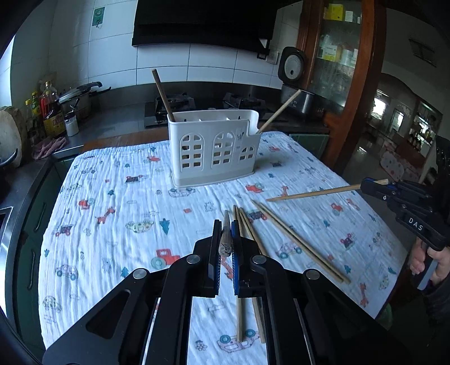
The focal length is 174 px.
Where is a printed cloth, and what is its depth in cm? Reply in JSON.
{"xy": [112, 197], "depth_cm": 30.3}
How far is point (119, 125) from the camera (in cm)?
62.1
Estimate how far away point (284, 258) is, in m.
0.250
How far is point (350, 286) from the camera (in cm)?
20.0
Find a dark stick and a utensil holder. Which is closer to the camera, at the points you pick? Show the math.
Dark stick: pixel (162, 94), depth ≈ 23.0 cm
Utensil holder: pixel (216, 146), depth ≈ 32.5 cm
Depths: 23.0 < 32.5
Answer: dark stick
